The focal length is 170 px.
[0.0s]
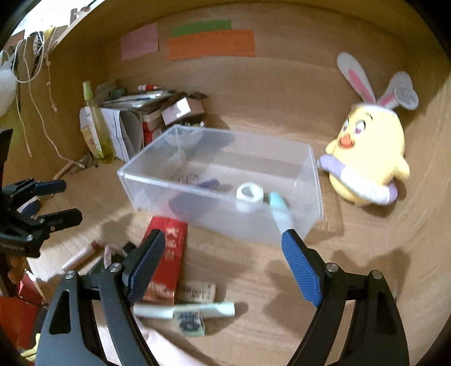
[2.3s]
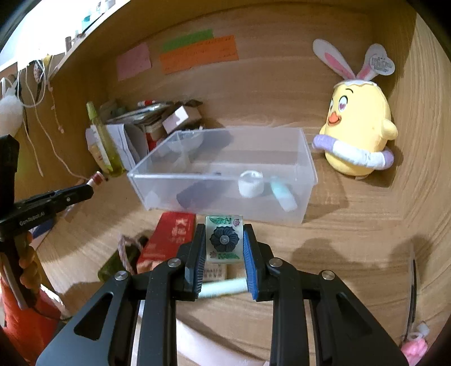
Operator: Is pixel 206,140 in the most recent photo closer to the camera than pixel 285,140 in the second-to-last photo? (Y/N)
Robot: N
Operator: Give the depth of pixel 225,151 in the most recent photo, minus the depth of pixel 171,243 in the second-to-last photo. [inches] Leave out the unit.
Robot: 5.6
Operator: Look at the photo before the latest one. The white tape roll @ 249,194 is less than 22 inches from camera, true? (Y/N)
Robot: Y
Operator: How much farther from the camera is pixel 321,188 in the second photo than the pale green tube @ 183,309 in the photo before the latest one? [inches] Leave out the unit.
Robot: 4.9
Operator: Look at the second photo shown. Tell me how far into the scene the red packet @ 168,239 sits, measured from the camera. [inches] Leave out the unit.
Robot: 8.1
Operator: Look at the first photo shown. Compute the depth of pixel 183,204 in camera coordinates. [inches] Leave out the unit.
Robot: 8.2
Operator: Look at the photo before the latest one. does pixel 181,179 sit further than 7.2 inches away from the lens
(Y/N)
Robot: Y
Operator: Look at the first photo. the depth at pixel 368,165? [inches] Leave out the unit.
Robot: 7.2
